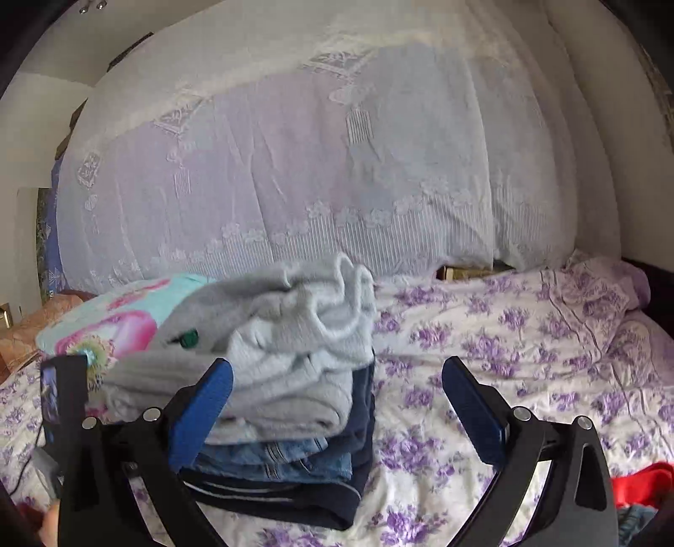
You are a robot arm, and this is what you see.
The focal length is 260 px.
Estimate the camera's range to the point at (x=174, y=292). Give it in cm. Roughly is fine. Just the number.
46
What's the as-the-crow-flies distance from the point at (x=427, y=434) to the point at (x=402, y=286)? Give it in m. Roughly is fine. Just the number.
0.26
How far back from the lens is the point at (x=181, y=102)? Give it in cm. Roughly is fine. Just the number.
48
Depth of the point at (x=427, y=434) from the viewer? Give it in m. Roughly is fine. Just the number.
0.25
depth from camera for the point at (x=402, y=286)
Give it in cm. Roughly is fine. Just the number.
45
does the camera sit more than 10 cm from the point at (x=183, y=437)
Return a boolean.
false
